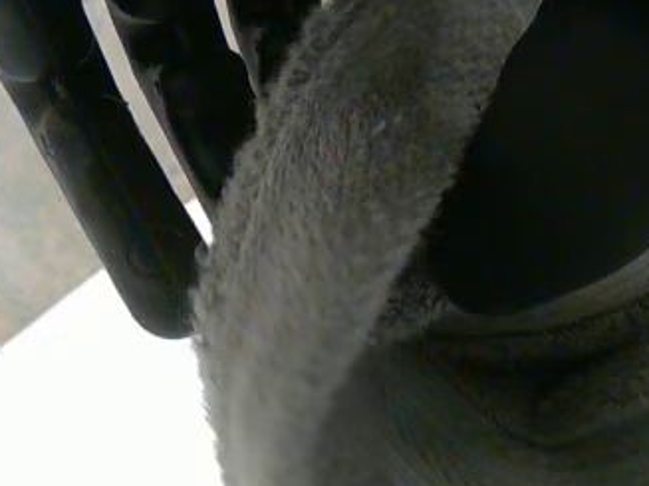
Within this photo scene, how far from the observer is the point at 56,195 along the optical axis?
0.675 m

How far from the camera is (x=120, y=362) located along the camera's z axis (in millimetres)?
465

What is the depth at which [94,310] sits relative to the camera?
59.8cm

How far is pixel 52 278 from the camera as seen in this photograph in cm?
69.2

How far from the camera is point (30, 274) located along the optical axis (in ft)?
2.257

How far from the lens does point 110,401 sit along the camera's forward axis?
423 mm

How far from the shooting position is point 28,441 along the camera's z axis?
0.453m
